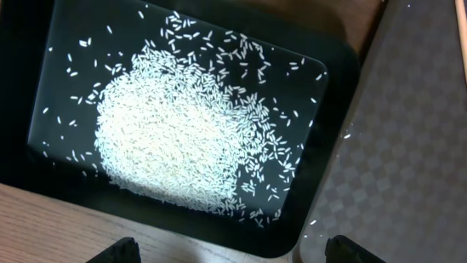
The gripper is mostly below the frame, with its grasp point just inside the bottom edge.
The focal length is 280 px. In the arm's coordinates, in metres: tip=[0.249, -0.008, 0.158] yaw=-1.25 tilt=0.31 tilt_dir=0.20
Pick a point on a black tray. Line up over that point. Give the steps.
Black tray: pixel (14, 164)
Going straight down, the gripper lands at: (223, 163)
Gap right in the picture: about -0.184 m
Gap up in the picture: about 0.000 m
Picture right, in the arm's axes = (cos(yaw), sin(yaw)) = (cos(-1.25), sin(-1.25)) = (0.315, -0.949)
Picture up, in the arm's axes = (-sin(yaw), cos(yaw)) = (0.949, 0.315)
Move = gap right * picture right + gap up * picture up = -0.184 * (0.315, -0.949) + 0.000 * (0.949, 0.315) = (-0.058, 0.175) m
Goal = tip + move = (0.249, -0.008) + (-0.058, 0.175) = (0.191, 0.167) m
Length of the move = sqrt((-0.058)^2 + 0.175^2) = 0.184 m
Lined up before moving (within 0.02 m)? 0.184 >= 0.02, so no
